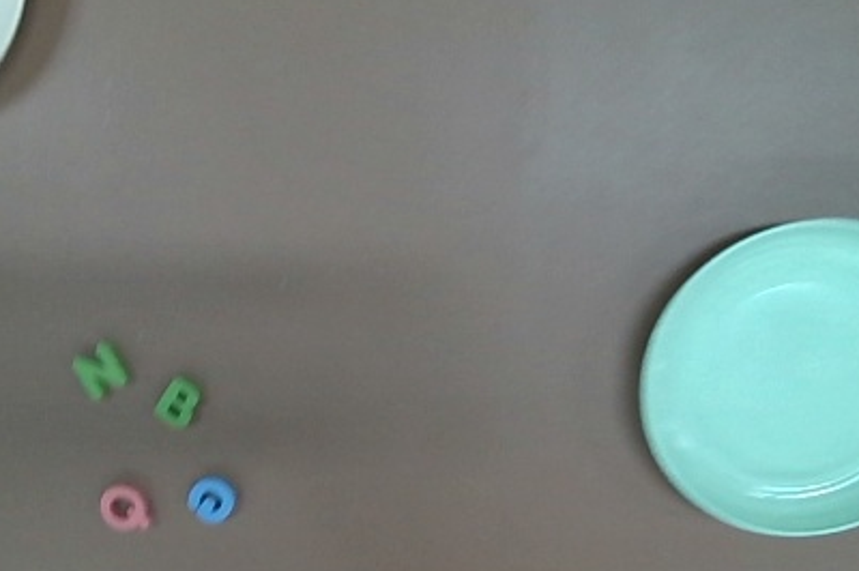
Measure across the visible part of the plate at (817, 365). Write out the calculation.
True size ≈ 19.6 cm
Edge pixels: (792, 223), (836, 531)
Apparent size = sqrt((836 - 792)^2 + (531 - 223)^2) = 311 px
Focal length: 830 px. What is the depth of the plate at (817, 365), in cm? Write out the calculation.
Depth = focal length * true size / apparent size = 830 * 19.6 / 311 = 52.3 cm
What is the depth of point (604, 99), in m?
0.498
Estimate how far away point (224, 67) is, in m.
0.517
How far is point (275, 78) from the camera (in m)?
0.515
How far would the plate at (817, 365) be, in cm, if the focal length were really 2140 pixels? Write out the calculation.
Depth = focal length * true size / apparent size = 2140 * 19.6 / 311 = 134.9 cm
